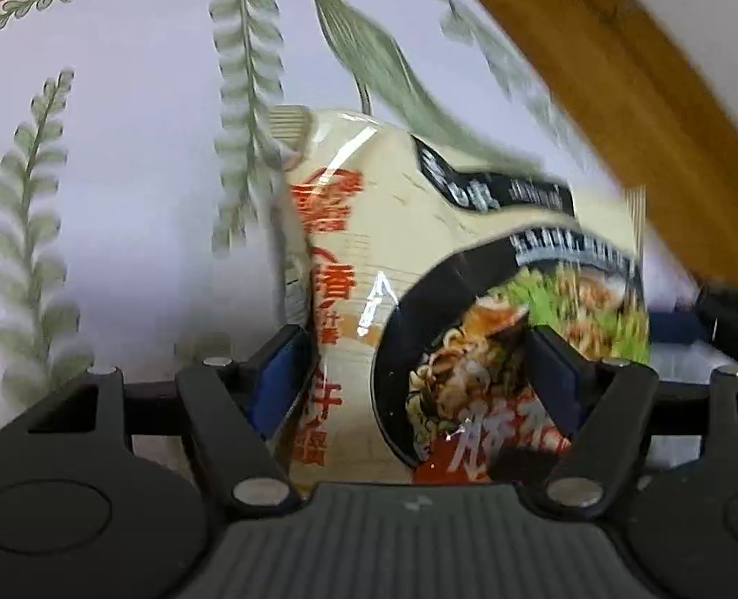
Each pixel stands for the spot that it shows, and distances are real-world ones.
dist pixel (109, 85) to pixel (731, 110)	55.4 inches
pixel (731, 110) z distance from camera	42.1 inches
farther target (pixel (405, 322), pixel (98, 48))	pixel (98, 48)
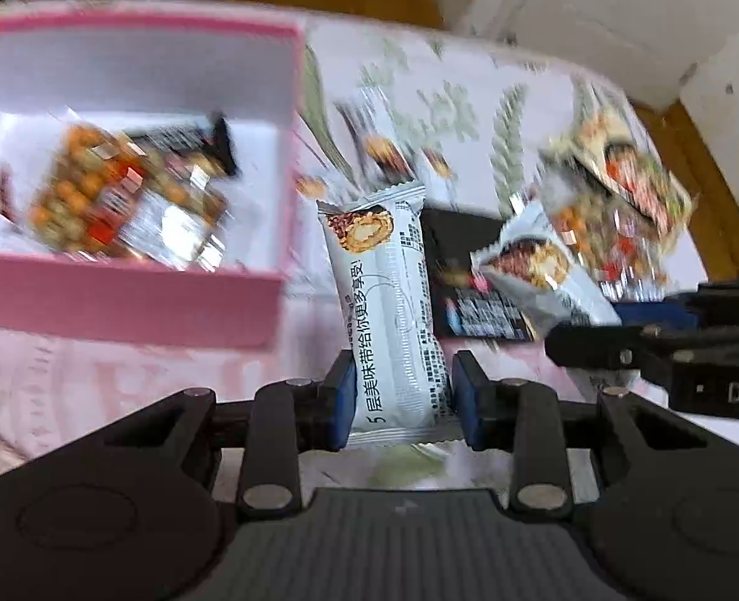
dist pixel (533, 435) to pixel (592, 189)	17.0 inches
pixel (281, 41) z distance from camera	11.9 inches
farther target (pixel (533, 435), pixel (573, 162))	pixel (573, 162)
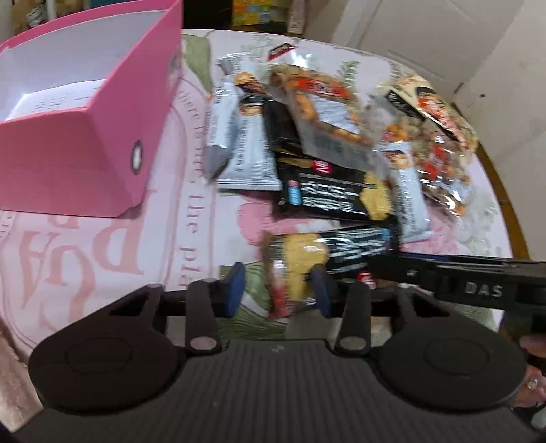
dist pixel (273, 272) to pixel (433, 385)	5.0 inches
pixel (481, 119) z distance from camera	45.1 inches
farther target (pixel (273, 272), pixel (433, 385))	pixel (273, 272)
